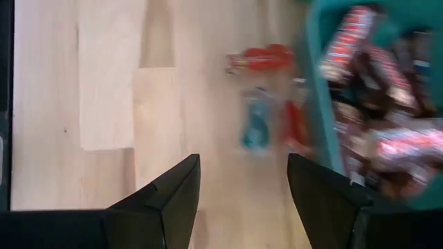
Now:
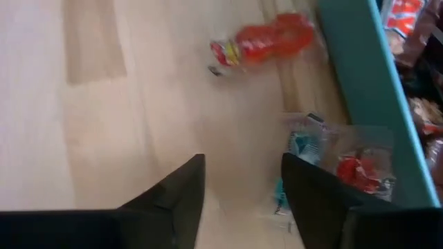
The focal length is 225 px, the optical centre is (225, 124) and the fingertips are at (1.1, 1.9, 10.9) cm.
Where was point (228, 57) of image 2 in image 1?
[238, 64]
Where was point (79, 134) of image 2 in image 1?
[142, 98]
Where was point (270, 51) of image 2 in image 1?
[263, 65]
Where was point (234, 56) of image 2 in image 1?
[242, 64]
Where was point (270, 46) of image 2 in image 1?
[264, 62]
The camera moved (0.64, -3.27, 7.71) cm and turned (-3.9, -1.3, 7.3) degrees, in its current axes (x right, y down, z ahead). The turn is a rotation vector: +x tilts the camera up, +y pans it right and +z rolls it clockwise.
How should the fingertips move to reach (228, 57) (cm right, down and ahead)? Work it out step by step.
In image 1: (238, 64)
Lens distortion: small
Without the rotation = (238, 64) rotated by (3.9, 1.3, -7.3) degrees = (235, 46)
Parallax in y = 46 - 57 = -11 px
Pixels from centre = 46 - 124 = -78 px
Depth = (focal length * move down - pixels from centre * move ahead) / parallax = (225 * (-3.27) - (-78) * 7.71) / (-11) = (-735.75 - (-601.38)) / (-11) = -134.37 / (-11) = 12.2 cm
Right of the camera = (x - centre x) * depth / focal length = (228 - 225) * 12.2 / 225 = 0.2 cm
Down from the camera = (y - centre y) * depth / focal length = (57 - 124) * 12.2 / 225 = -3.6 cm
From the fingertips = (right, down, depth) - fingertips = (0.2, -3.6, 12.2) - (1.1, 1.9, 10.9) = (-0.9, -5.5, 1.3) cm
Between the fingers? no
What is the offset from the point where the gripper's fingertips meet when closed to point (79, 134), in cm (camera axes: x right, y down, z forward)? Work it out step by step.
In image 1: (142, 98)
Lens distortion: small
Without the rotation = (142, 98) rotated by (3.9, 1.3, -7.3) degrees = (143, 93)
Parallax in x = 143 - 79 = 64 px
Pixels from centre = 143 - 225 = -82 px
Depth = (focal length * move right - pixels from centre * move ahead) / parallax = (225 * 0.64 - (-82) * 7.71) / 64 = (144 - (-632.22)) / 64 = 776.22 / 64 = 12.1 cm
Right of the camera = (x - centre x) * depth / focal length = (79 - 225) * 12.1 / 225 = -7.9 cm
Down from the camera = (y - centre y) * depth / focal length = (134 - 124) * 12.1 / 225 = 0.5 cm
From the fingertips = (right, down, depth) - fingertips = (-7.9, 0.5, 12.1) - (1.1, 1.9, 10.9) = (-9.0, -1.4, 1.2) cm
Between the fingers? no
